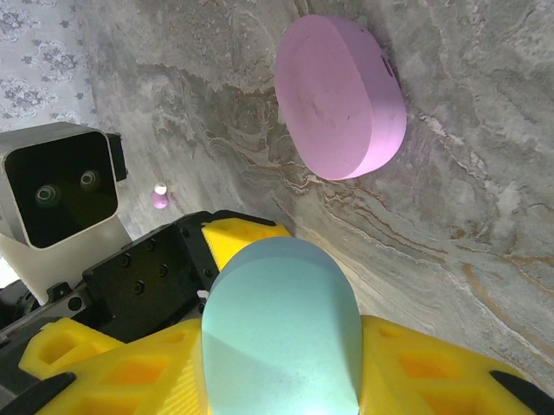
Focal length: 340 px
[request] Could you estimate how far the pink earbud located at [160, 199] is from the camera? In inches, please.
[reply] 13.9
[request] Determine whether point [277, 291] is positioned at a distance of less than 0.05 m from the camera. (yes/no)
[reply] no
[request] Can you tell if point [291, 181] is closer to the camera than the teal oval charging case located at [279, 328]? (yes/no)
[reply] no
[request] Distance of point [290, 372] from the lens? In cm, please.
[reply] 8.8
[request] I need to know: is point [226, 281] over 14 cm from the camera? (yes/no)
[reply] no
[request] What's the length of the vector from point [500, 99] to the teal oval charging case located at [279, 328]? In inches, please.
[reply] 3.5
